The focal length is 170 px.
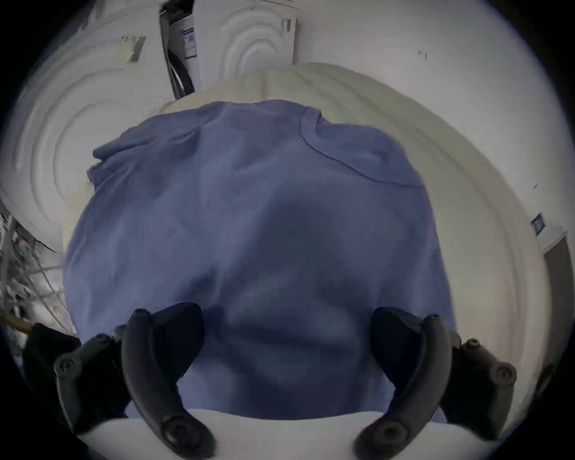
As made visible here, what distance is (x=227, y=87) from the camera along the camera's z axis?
21.3 cm

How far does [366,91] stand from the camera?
0.711 feet

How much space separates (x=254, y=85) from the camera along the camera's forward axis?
20.6 cm
